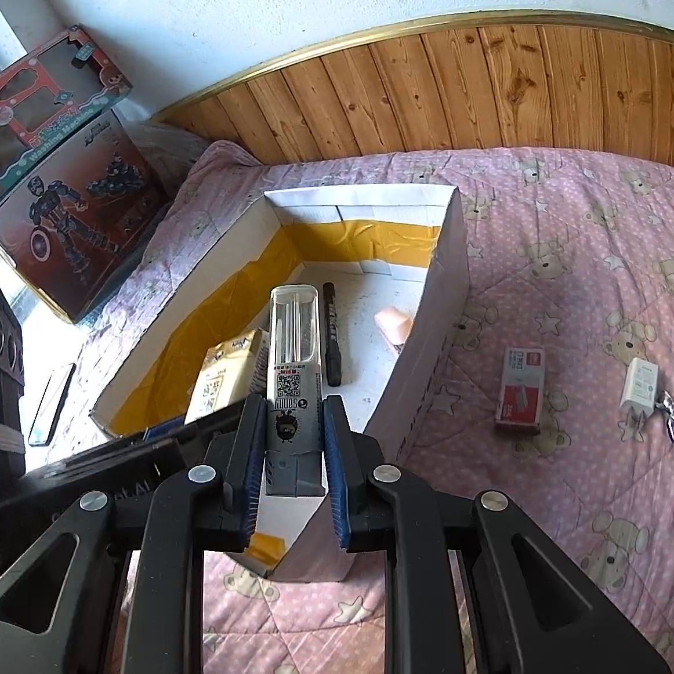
the lighter @ x=293, y=381 or the red-white small carton nearer camera: lighter
estimated width of the lighter @ x=293, y=381 (mm): 18
nearer to lens (the wooden headboard / the gold trim strip @ x=171, y=109): wooden headboard
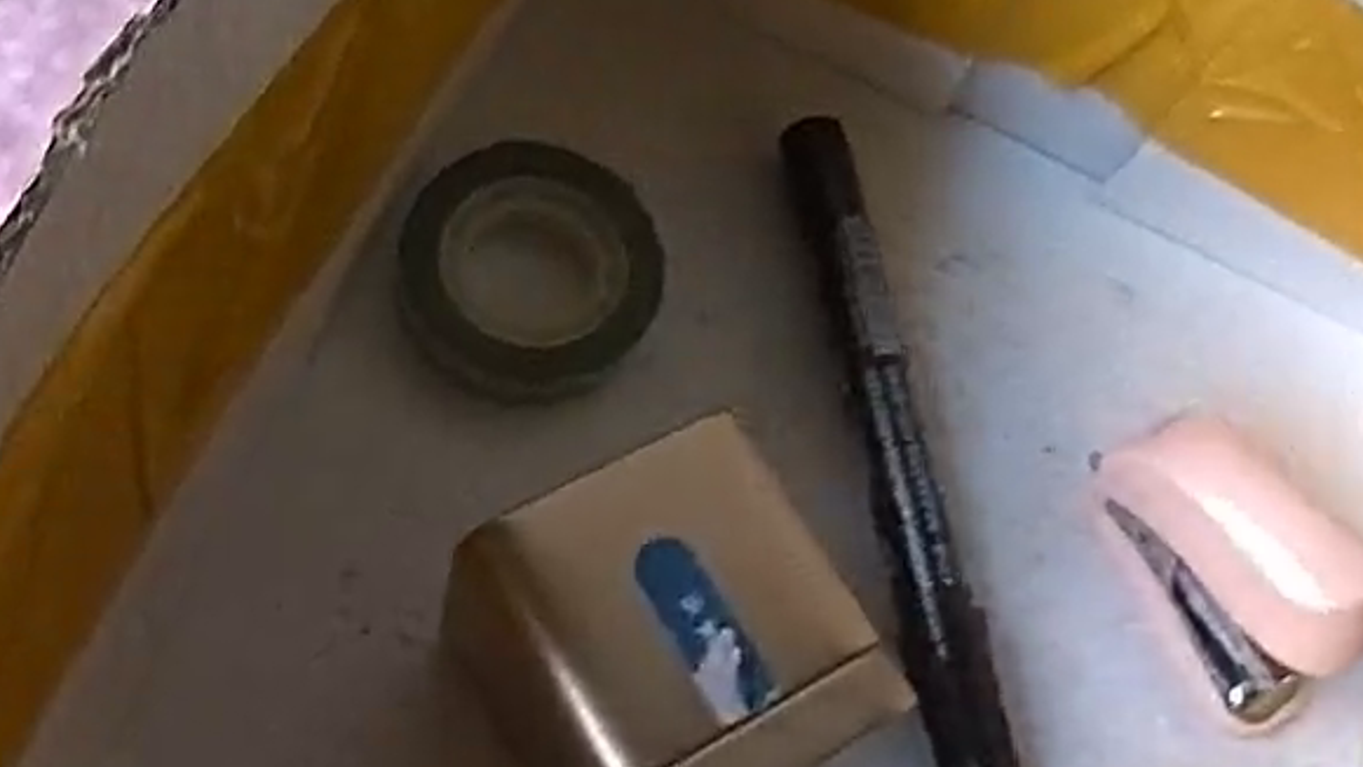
estimated width of the dark green tape roll (mm): 47
